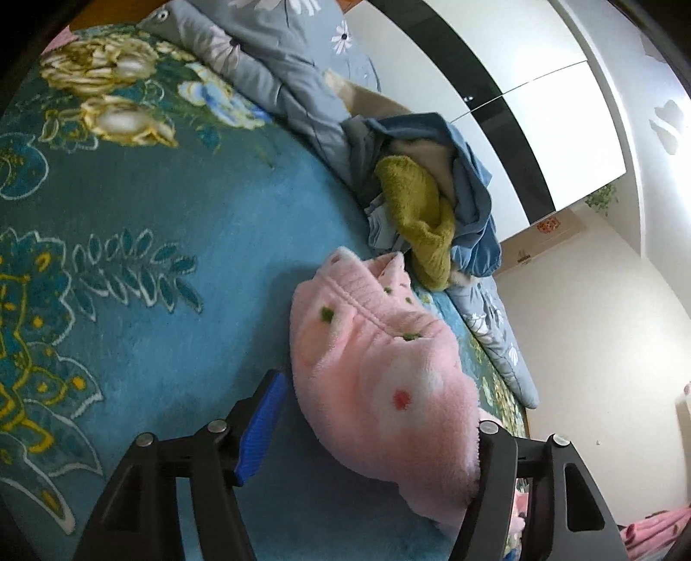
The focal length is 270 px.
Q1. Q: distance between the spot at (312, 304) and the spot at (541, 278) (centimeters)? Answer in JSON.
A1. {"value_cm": 324}

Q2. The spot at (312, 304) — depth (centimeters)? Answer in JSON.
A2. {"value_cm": 19}

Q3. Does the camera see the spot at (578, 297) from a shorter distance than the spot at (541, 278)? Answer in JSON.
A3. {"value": true}

